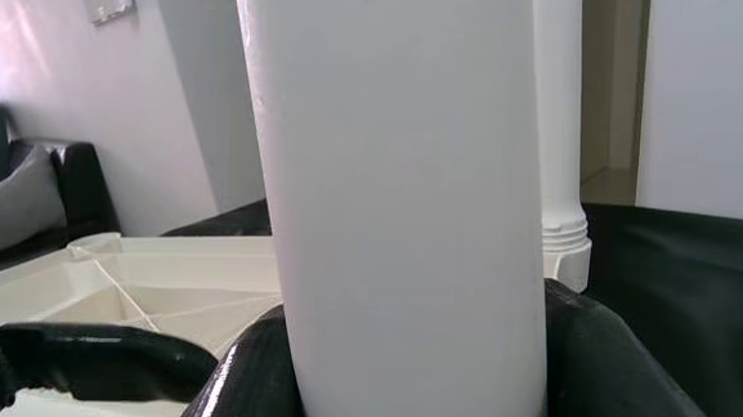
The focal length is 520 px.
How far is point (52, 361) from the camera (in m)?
0.158
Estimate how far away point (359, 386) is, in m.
0.063
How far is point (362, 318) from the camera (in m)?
0.061
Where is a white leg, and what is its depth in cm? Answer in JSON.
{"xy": [392, 74], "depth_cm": 5.7}
